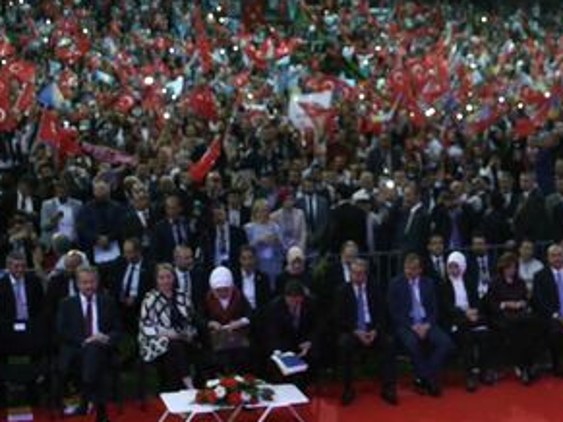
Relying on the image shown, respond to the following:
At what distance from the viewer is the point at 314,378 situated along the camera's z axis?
8.85 metres

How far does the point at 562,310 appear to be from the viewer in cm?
893

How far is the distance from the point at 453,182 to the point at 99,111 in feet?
19.7

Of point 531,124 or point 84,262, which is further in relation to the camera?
point 531,124

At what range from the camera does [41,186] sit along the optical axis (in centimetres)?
1078

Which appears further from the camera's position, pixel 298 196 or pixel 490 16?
pixel 490 16

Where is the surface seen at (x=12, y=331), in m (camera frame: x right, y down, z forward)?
(-2.22, 0.99, 8.39)

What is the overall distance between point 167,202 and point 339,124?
17.1ft

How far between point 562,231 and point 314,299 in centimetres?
332

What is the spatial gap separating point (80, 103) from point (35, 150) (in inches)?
115

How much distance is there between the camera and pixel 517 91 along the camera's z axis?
15.6 metres

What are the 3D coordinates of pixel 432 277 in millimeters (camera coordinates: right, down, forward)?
(1394, 611, 8843)

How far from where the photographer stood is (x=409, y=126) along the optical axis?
14474mm

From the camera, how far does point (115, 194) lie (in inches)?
456

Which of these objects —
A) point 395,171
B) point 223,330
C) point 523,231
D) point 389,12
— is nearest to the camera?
point 223,330

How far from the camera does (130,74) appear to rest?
52.2ft

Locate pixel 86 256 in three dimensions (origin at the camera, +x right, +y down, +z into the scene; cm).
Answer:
(-183, 42, 942)

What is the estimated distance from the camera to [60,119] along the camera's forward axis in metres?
13.0

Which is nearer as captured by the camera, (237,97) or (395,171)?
(395,171)

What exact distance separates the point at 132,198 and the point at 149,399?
97.0 inches

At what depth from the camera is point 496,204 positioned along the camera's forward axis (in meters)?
11.3

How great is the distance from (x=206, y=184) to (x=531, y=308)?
4.06 metres

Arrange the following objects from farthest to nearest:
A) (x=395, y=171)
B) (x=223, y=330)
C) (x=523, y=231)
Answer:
1. (x=395, y=171)
2. (x=523, y=231)
3. (x=223, y=330)
